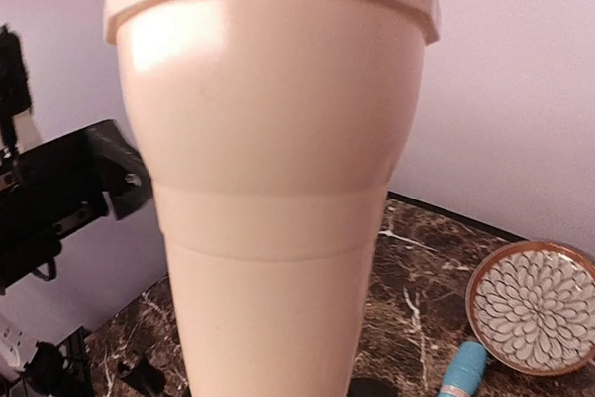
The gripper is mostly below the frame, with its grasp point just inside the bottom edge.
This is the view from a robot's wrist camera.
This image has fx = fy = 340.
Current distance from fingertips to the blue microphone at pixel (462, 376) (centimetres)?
approx. 32.6 centimetres

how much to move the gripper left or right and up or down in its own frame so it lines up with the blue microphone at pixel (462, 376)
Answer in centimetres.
21.5 centimetres right / 19.9 centimetres down

